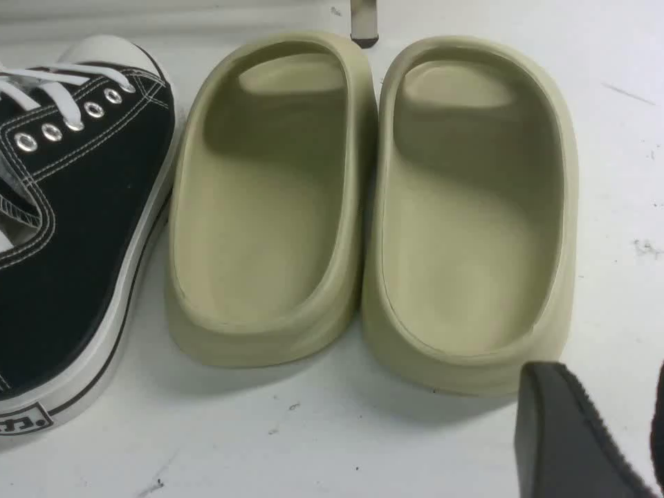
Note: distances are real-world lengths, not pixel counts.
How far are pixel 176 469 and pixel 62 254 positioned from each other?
0.318 ft

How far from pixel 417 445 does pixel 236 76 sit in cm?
20.3

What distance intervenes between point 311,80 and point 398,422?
193 mm

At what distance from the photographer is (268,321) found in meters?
0.25

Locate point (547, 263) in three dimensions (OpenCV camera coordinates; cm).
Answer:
(9.2, 0.6, 26.6)

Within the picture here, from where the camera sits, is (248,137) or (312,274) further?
(248,137)

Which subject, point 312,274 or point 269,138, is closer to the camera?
point 312,274

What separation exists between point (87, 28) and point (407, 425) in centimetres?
46.7

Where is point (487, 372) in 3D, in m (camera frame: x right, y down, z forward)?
(0.058, 0.046, 0.232)

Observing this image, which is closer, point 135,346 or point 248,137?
point 135,346

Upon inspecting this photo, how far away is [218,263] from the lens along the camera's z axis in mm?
296

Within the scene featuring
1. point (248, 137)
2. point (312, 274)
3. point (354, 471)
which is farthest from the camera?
point (248, 137)

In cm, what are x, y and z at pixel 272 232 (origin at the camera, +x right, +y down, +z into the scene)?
(-2.9, -0.8, 30.8)

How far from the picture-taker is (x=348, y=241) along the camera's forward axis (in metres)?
0.28

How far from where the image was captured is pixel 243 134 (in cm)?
34.9

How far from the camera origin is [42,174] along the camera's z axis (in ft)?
0.85

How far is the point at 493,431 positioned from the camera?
0.24 m

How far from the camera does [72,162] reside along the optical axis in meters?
0.27

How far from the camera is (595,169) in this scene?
0.36 meters

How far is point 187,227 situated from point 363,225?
8.5cm

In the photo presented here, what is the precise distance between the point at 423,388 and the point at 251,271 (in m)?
0.10

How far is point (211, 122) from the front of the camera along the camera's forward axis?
33.3cm

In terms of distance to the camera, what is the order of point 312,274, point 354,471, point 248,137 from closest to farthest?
point 354,471 < point 312,274 < point 248,137
